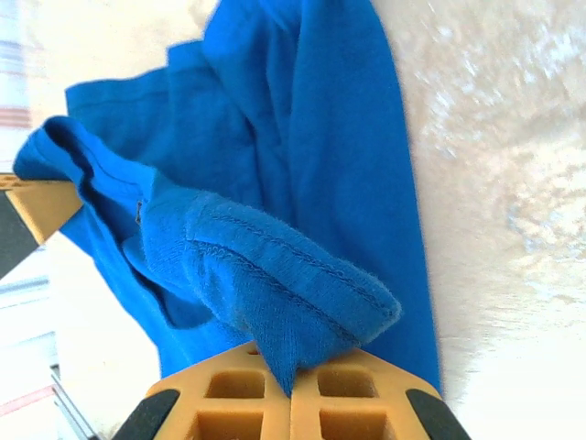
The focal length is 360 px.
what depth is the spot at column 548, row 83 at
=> Its depth is about 12.8 centimeters.
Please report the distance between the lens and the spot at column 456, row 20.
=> The spot at column 456, row 20 sits about 14.5 centimeters away.
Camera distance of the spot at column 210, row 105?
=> 21.5 centimeters, roughly.
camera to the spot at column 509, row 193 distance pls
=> About 14.0 centimeters.
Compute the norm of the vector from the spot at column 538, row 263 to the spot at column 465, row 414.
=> About 7.8 centimeters, straight-line.
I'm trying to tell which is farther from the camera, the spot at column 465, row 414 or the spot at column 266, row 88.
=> Farther: the spot at column 266, row 88
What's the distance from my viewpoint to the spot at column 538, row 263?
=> 13.7 centimeters.
